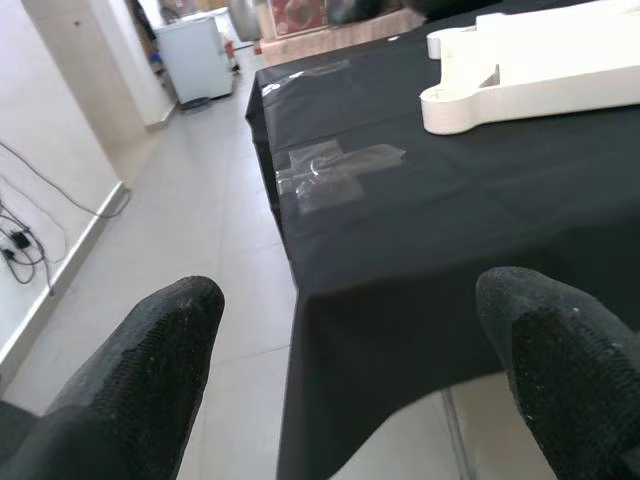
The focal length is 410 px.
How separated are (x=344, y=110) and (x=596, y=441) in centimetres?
52.3

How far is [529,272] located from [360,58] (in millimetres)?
764

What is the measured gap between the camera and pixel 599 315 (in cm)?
6.9

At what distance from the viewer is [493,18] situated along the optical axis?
0.578m

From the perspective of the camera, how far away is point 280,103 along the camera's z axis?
2.091 feet

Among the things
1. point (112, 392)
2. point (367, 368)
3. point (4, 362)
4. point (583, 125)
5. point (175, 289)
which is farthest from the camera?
point (4, 362)

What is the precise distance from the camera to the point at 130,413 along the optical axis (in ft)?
0.201

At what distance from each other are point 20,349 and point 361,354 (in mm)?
1389

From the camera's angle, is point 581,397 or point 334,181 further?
point 334,181

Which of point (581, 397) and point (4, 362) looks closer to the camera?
point (581, 397)

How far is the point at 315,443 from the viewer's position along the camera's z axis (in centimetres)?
26.1

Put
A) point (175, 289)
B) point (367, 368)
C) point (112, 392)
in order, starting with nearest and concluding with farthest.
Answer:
point (112, 392)
point (175, 289)
point (367, 368)

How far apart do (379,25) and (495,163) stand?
3.401 feet

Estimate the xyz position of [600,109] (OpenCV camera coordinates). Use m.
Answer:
(0.247, -0.117, 0.363)

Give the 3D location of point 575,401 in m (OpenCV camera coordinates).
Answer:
(0.041, 0.026, 0.066)

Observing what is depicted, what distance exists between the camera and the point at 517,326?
0.263 feet

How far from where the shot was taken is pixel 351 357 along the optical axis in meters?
0.257

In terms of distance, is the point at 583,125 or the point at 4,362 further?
the point at 4,362

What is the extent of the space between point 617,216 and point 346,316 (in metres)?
0.185

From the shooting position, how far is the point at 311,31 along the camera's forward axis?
119.6 centimetres

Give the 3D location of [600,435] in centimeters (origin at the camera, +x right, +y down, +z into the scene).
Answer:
(4.2, 2.9, 6.1)

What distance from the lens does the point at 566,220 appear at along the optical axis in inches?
10.50

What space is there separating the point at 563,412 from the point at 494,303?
2.7cm
